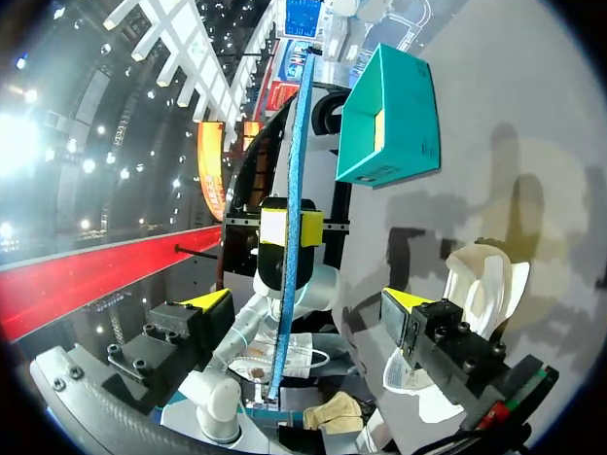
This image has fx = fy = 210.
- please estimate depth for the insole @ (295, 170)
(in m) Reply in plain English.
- 0.11 meters.
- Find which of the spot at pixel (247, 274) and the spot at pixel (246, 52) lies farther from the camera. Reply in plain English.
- The spot at pixel (246, 52), it's more distant.
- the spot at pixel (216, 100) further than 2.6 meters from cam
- Yes.
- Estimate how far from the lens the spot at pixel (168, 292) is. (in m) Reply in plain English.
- Depth: 6.06 meters.
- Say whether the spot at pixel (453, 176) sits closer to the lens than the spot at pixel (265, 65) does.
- Yes.
